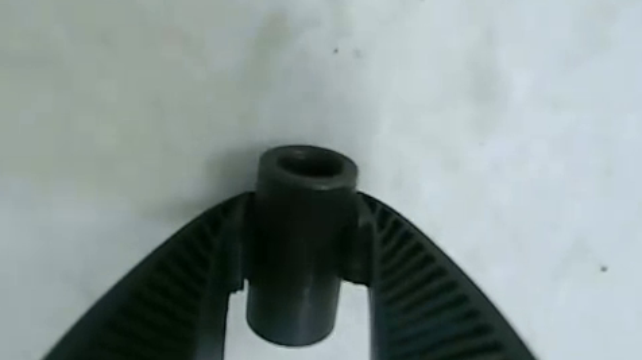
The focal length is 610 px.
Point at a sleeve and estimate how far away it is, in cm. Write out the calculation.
Location: (305, 244)
Edges: (281, 344), (316, 146)
Span in pixels = sqrt((316 - 281)^2 + (344 - 146)^2) = 201 px
Actual span ≈ 4.3 cm
Depth = focal length * actual span / span in pixels = 610 * 4.3 / 201 = 13.0 cm
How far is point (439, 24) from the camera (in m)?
0.13
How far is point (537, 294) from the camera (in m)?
0.16
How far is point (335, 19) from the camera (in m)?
0.13
